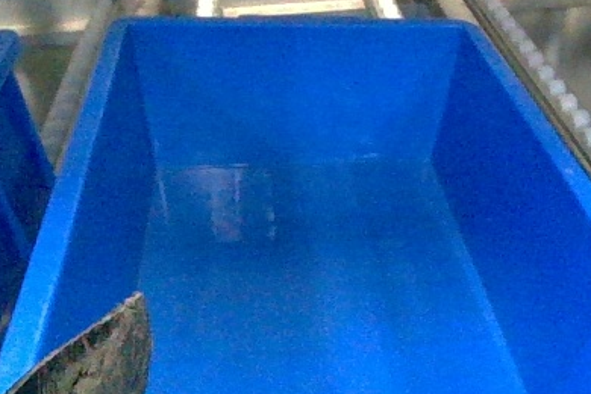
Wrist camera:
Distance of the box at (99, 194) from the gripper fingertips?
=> The gap is 378 mm.
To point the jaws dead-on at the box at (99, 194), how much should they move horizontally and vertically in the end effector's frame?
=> Move 181 mm to the left and 153 mm down.
